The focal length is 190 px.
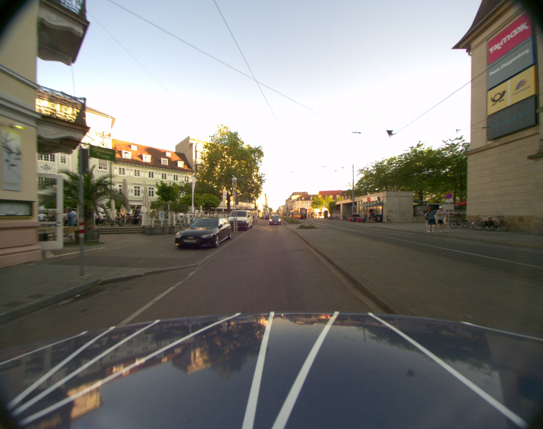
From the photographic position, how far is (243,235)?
14.9 metres

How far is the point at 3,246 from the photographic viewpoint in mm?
5167

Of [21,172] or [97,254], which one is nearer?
[21,172]

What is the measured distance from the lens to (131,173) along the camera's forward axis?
36.8m

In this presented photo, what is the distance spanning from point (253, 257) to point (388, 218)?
2700 cm

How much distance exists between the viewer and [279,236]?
13.9 m

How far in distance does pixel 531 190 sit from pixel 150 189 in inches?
1979

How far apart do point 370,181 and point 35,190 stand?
4735 cm

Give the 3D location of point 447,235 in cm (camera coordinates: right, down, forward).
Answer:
(1096, 119, 1197)

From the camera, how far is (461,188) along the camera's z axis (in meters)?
30.8

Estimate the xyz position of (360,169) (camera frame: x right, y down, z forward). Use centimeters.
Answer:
(2010, -1064, 4343)

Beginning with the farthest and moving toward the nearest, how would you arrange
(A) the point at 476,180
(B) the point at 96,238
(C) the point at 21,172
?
(A) the point at 476,180
(B) the point at 96,238
(C) the point at 21,172

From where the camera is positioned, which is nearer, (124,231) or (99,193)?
(99,193)

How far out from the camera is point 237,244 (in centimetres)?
1085

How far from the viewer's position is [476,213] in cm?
1656

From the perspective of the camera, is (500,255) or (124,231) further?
(124,231)

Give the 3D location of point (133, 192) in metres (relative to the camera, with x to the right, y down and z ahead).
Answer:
(-27.02, -4.65, 37.17)

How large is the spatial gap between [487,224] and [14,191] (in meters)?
24.6

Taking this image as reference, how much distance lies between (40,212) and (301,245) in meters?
10.2

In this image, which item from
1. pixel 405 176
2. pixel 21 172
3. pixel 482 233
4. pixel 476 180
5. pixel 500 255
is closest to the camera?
pixel 21 172

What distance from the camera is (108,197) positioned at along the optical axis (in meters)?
11.1

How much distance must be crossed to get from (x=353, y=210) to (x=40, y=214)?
38867 millimetres

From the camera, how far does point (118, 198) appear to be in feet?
33.7
